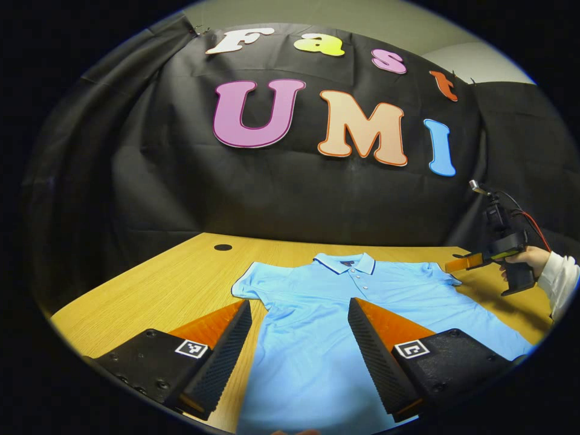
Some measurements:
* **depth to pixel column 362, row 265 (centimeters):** 41.9
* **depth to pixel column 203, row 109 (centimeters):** 52.9
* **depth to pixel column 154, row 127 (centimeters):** 53.3
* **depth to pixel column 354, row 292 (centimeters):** 31.3
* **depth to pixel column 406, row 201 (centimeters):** 59.7
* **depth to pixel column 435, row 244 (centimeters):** 62.8
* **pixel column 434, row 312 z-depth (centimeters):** 21.6
